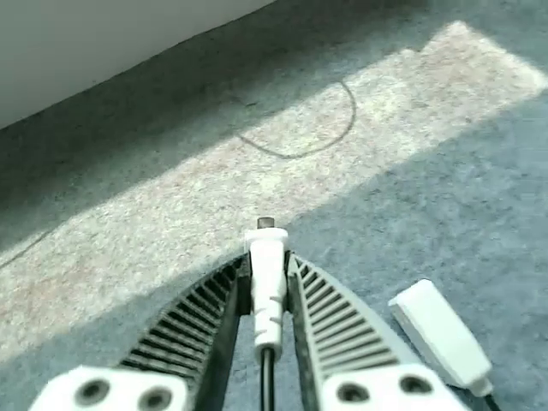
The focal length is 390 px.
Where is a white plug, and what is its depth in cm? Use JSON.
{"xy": [265, 241], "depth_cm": 13.2}
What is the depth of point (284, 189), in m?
0.31
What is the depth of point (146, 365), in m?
0.08
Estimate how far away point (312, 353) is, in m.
0.09
